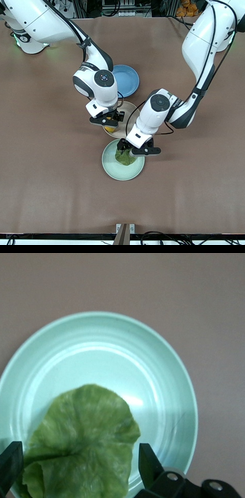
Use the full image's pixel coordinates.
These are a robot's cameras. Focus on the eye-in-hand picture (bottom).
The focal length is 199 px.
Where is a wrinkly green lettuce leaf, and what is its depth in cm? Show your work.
Pixel: (82, 444)
Endpoints: (31, 435), (131, 457)
Apparent span = √((131 − 31)² + (457 − 435)²) = 102 px
Physical span ≈ 10.0 cm
Distance from the camera = focal length × physical span / apparent span = 199 × 10.0 / 102 = 19.5 cm
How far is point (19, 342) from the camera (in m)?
0.192
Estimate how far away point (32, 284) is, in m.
0.203
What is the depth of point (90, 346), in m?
0.203
